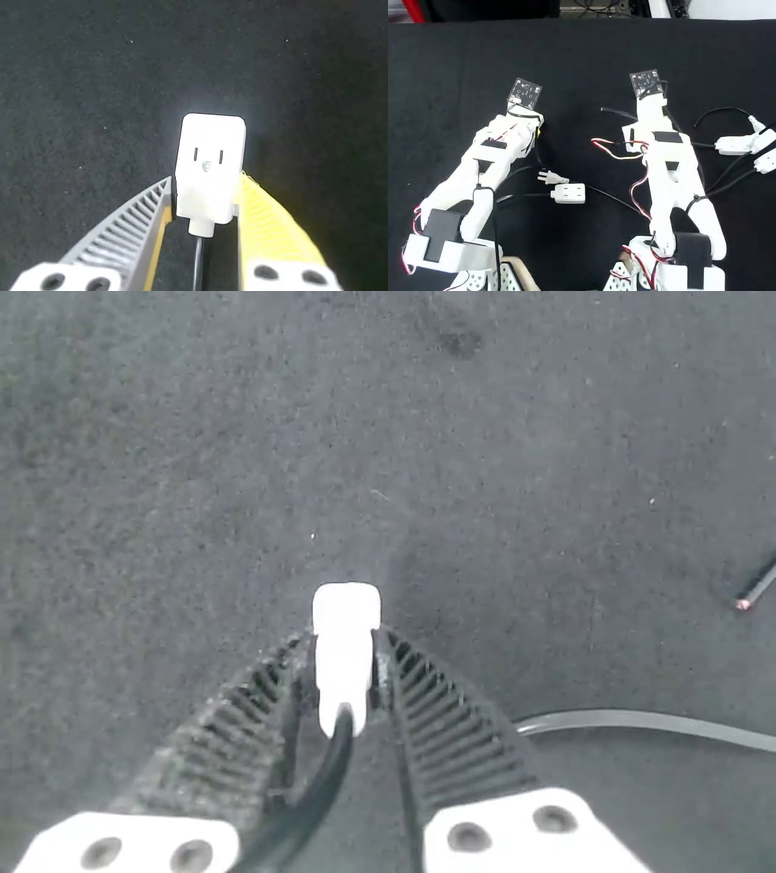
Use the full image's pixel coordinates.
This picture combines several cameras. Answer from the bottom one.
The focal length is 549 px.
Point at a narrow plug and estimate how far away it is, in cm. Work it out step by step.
Pixel: (345, 611)
Endpoints: (315, 659), (373, 659)
Apparent size = 373 - 315 = 58 px
True size ≈ 1.3 cm
Depth = focal length × true size / apparent size = 549 × 1.3 / 58 = 12.3 cm
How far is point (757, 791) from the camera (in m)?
0.17
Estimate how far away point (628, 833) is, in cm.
16.9
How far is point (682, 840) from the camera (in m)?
0.17
